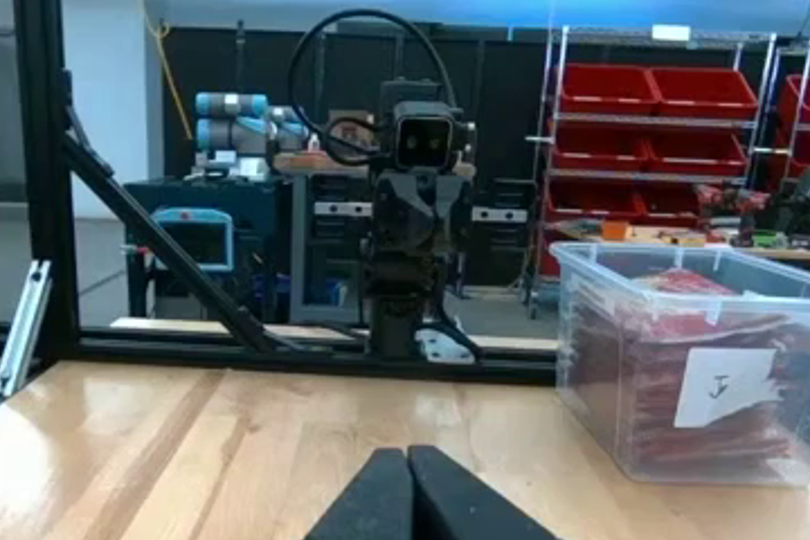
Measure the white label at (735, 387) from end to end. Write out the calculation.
True size: about 6.8 cm
Edges: (682, 387), (777, 387)
Apparent size = 777 - 682 = 95 px
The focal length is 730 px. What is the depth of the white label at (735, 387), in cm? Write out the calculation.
Distance from the camera = focal length * true size / apparent size = 730 * 6.8 / 95 = 52.3 cm
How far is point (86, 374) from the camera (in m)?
0.739
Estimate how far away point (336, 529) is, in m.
0.077
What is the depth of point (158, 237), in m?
0.736
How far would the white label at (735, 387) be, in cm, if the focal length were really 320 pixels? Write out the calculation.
Distance from the camera = focal length * true size / apparent size = 320 * 6.8 / 95 = 22.9 cm
